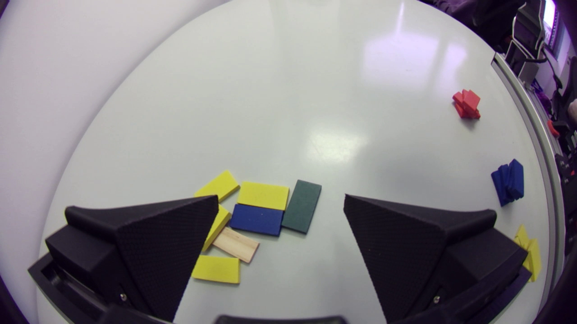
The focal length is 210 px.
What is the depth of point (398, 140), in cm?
18.2
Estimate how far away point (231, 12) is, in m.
0.511
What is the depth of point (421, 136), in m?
0.179
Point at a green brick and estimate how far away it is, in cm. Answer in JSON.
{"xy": [299, 212], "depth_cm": 15.5}
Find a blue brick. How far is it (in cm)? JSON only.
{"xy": [257, 219], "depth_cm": 15.6}
